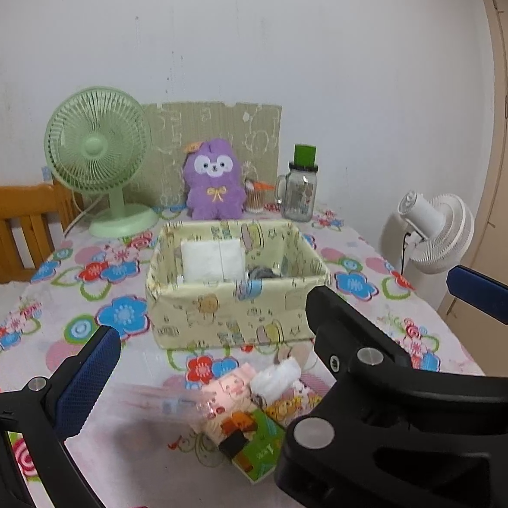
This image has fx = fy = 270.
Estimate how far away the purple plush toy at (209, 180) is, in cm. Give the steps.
True span ~ 13.4 cm
Edges: (185, 183), (241, 177)
Span in pixels = sqrt((241 - 185)**2 + (183 - 177)**2) = 56 px
Distance = focal length * true span / span in pixels = 270 * 13.4 / 56 = 64.6 cm
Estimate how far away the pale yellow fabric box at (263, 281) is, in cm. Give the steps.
True span ~ 19.2 cm
Edges: (145, 288), (332, 278)
Span in pixels = sqrt((332 - 145)**2 + (288 - 278)**2) = 187 px
Distance = focal length * true span / span in pixels = 270 * 19.2 / 187 = 27.7 cm
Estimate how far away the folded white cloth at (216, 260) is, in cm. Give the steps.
True span ~ 8.9 cm
Edges: (182, 262), (244, 259)
Span in pixels = sqrt((244 - 182)**2 + (262 - 259)**2) = 62 px
Distance = focal length * true span / span in pixels = 270 * 8.9 / 62 = 38.8 cm
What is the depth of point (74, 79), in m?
0.51
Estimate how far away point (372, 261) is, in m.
0.49
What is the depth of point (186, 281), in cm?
38.4
